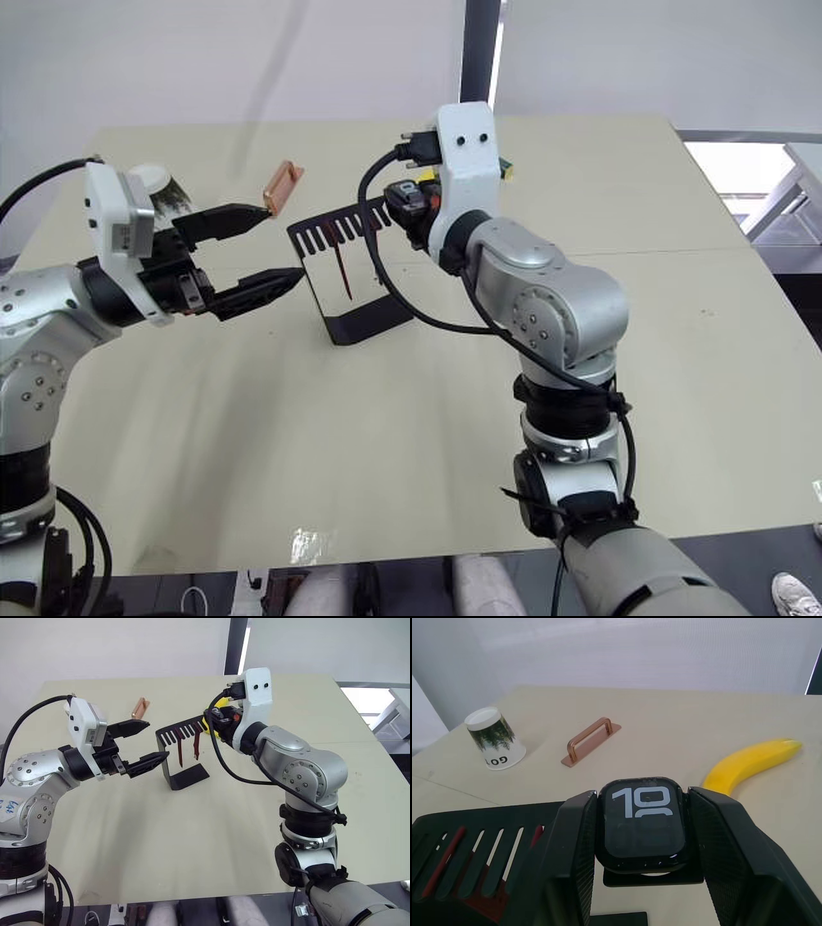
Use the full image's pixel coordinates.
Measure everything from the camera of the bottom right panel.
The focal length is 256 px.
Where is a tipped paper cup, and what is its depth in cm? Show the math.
Position in the image: (494, 738)
Endpoints: (480, 709), (511, 766)
Apparent size = sqrt((511 - 480)^2 + (766 - 709)^2) = 65 px
Physical size: about 11.4 cm
Distance from the camera = focal length * physical size / apparent size = 256 * 11.4 / 65 = 44.9 cm
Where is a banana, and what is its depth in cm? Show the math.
Position in the image: (751, 762)
Endpoints: (742, 748), (757, 774)
Apparent size = sqrt((757 - 742)^2 + (774 - 748)^2) = 30 px
Physical size: about 3.7 cm
Distance from the camera = focal length * physical size / apparent size = 256 * 3.7 / 30 = 31.6 cm
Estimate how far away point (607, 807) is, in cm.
9.3
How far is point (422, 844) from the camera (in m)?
0.121
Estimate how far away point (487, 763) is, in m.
0.459
